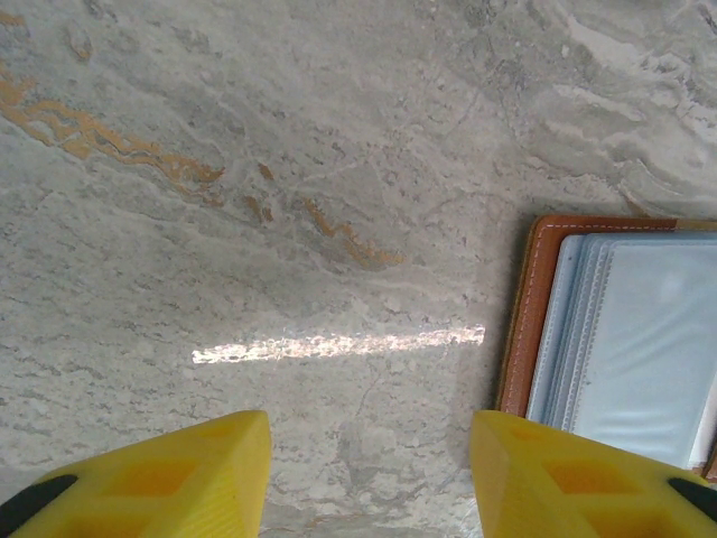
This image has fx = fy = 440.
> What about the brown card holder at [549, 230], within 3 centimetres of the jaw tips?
nope
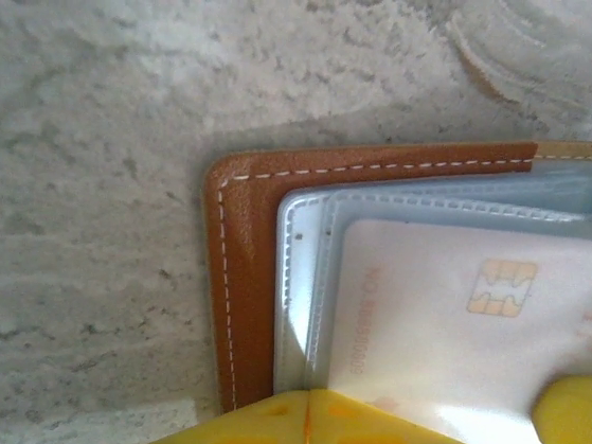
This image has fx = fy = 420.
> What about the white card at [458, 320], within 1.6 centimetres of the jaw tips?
nope
